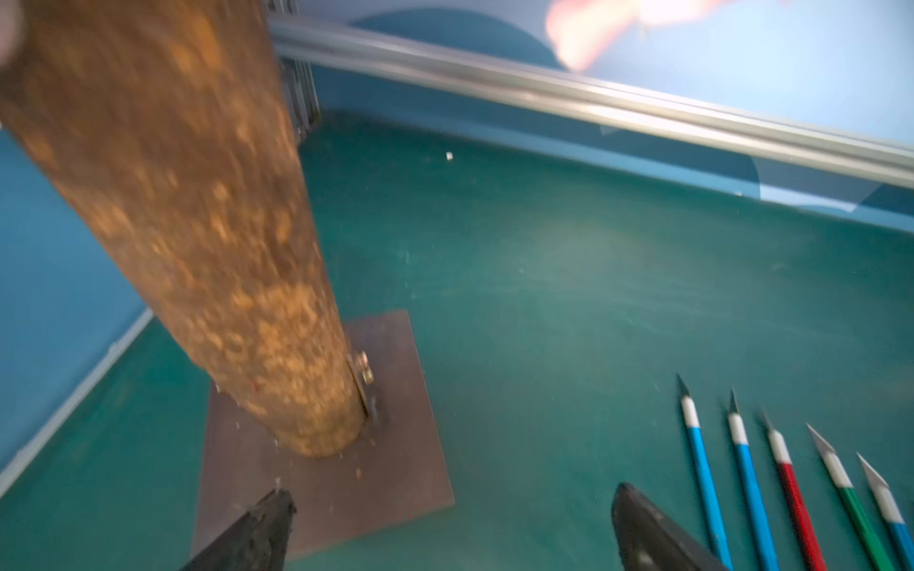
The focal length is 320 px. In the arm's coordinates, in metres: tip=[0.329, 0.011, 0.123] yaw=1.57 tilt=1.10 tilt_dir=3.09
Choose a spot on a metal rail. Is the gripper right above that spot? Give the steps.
Metal rail: at (487, 78)
Where the gripper would land: (432, 515)
Offset right in the picture ≈ 0.042 m
Offset up in the picture ≈ 0.371 m
Picture right, in the arm's axes = (cos(yaw), sin(yaw)) = (cos(1.57), sin(1.57)) = (0.001, 1.000)
Picture up, in the arm's axes = (-sin(yaw), cos(yaw)) = (-1.000, 0.001)
Move = offset right × picture right + offset up × picture up = 0.042 × (0.001, 1.000) + 0.371 × (-1.000, 0.001) = (-0.371, 0.042) m
New position = tip + move = (0.329, 0.011) + (-0.371, 0.042) = (-0.042, 0.053) m
Distance to move = √((-0.371)² + 0.042²) = 0.373 m
Lined up (within 0.02 m)? 0.373 ≥ 0.02, so no
